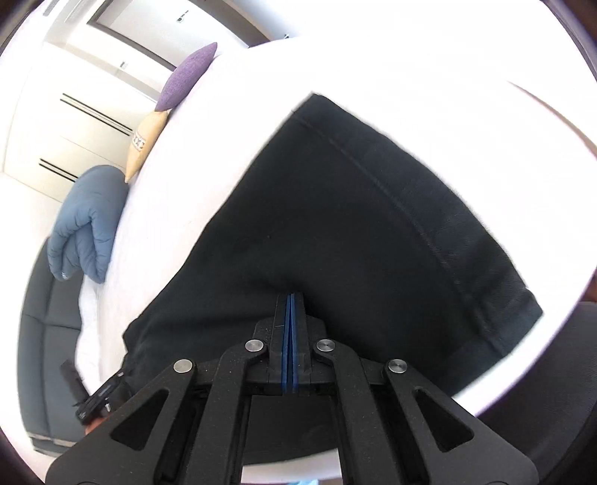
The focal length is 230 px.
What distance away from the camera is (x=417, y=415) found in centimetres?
5.1

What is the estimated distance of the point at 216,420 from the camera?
0.155 ft

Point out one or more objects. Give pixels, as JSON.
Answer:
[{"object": "pants", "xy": [355, 224]}, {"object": "grey sofa", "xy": [40, 335]}]
